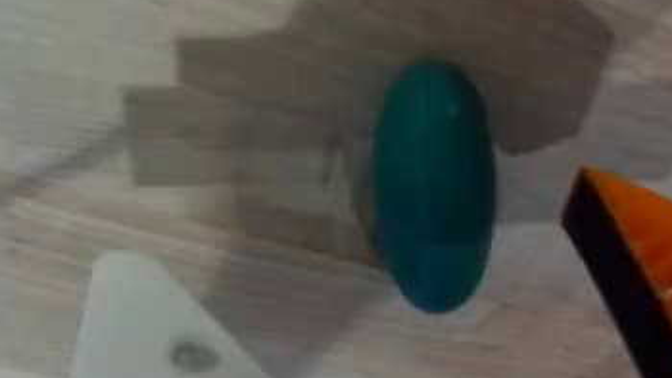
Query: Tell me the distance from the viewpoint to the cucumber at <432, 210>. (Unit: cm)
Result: 18.6 cm
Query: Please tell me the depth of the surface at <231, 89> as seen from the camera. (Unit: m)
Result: 0.194 m
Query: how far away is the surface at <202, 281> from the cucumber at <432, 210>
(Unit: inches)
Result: 3.3 in
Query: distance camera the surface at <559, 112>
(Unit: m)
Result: 0.214 m
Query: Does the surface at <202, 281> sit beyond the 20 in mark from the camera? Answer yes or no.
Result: no
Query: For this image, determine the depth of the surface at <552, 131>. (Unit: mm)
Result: 217 mm
